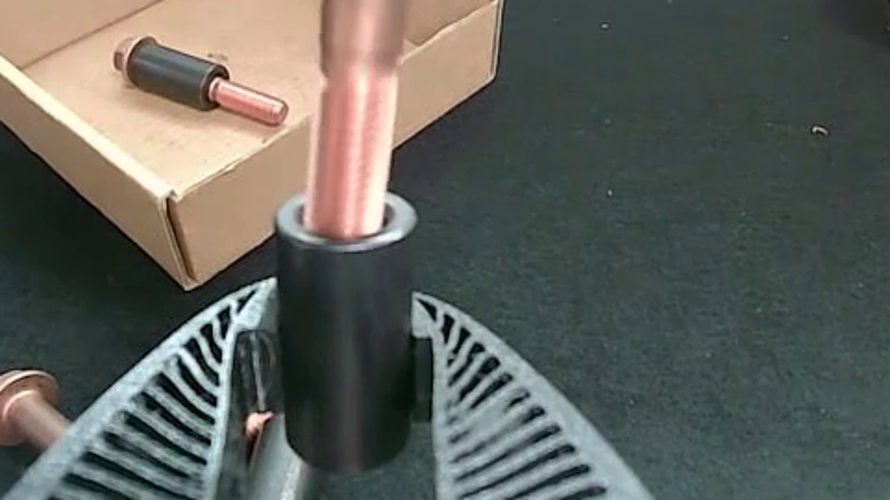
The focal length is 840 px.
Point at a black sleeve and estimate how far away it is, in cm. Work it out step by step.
Location: (346, 330)
Endpoints: (278, 334), (411, 334)
Apparent span = 411 − 278 = 133 px
Actual span ≈ 1.8 cm
Distance from the camera = focal length × actual span ÷ apparent span = 840 × 1.8 ÷ 133 = 11.4 cm
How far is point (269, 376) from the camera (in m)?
0.114
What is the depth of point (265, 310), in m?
0.117
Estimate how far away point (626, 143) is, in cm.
32.8
